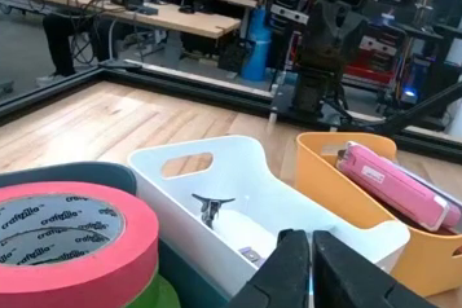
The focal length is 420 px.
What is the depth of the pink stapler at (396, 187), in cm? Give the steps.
Physical size ~ 14.5 cm
Edges: (342, 150), (452, 226)
Apparent size = sqrt((452 - 342)**2 + (226 - 150)**2) = 134 px
Distance = focal length * physical size / apparent size = 420 * 14.5 / 134 = 45.4 cm
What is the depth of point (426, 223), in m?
0.388
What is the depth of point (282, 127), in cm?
71.6
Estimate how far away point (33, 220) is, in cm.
26.2
